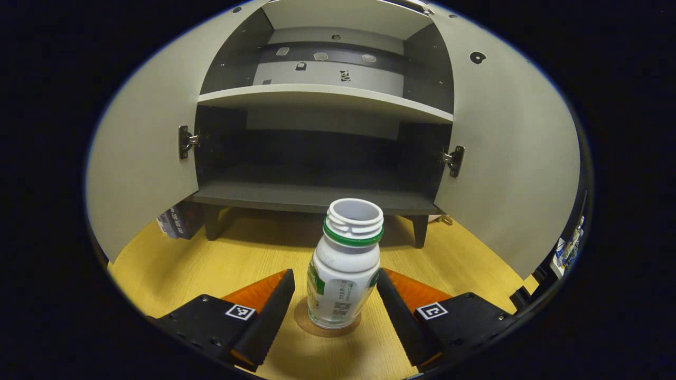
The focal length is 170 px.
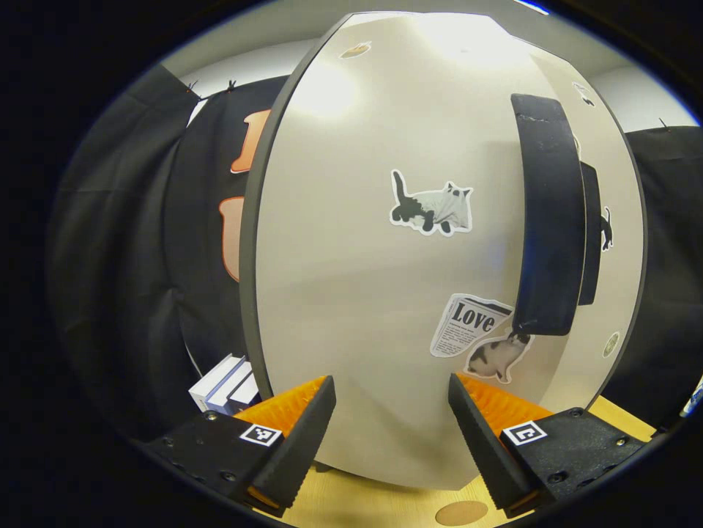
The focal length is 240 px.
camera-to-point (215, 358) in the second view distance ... 768 millimetres
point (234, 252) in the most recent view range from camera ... 704 millimetres
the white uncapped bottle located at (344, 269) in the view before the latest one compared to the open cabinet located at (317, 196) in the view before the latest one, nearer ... the white uncapped bottle
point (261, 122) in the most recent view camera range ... 675 millimetres
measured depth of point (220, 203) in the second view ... 696 millimetres
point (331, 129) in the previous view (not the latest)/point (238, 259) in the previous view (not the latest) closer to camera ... point (238, 259) in the previous view (not the latest)
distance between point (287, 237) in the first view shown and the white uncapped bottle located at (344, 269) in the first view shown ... 289 millimetres
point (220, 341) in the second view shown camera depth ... 770 millimetres
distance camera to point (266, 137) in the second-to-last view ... 421 millimetres
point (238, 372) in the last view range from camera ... 345 millimetres
